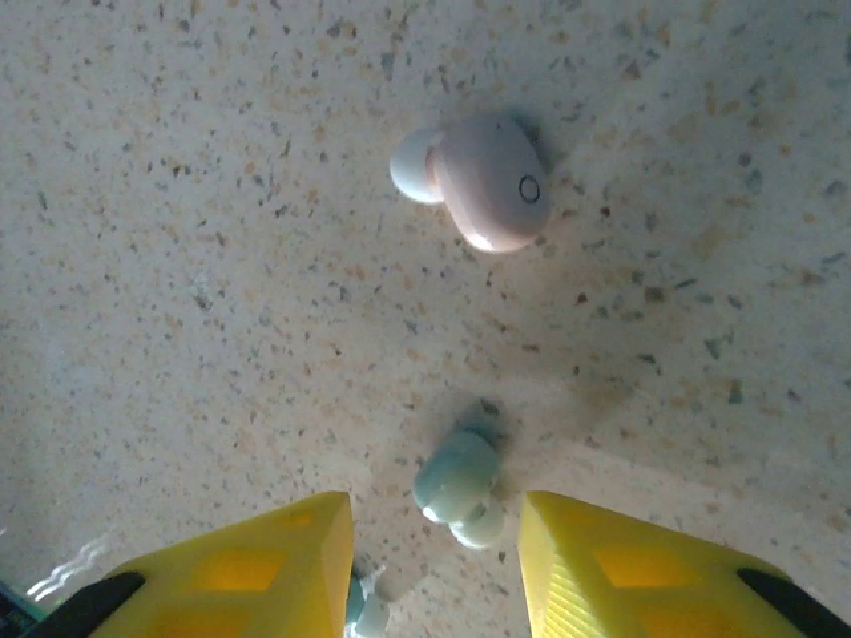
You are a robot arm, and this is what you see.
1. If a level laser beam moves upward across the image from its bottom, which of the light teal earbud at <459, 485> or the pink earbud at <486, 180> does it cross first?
the light teal earbud
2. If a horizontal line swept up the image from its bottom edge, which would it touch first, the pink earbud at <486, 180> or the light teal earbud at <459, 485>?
the light teal earbud
